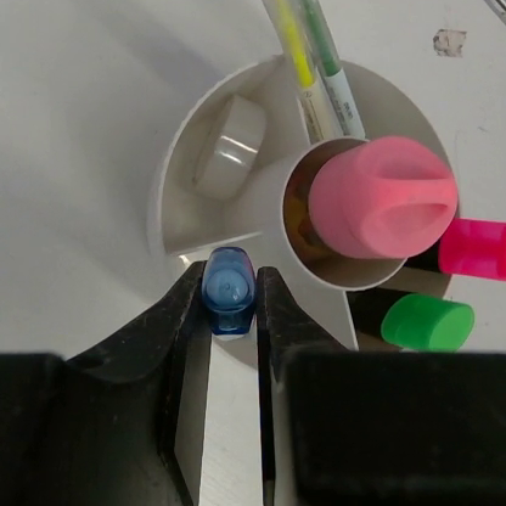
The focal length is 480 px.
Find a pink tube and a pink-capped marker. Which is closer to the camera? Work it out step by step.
Pink tube: pixel (382, 197), depth ≈ 15.0 cm
Pink-capped marker: pixel (482, 249), depth ≈ 20.7 cm
Depths: 15.0 < 20.7
Answer: pink tube
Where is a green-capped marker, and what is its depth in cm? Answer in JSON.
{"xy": [427, 324], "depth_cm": 18.8}
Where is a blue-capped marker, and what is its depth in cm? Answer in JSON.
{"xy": [229, 286], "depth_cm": 12.4}
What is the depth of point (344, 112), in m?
0.218
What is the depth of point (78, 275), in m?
0.270
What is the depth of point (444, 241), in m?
0.221
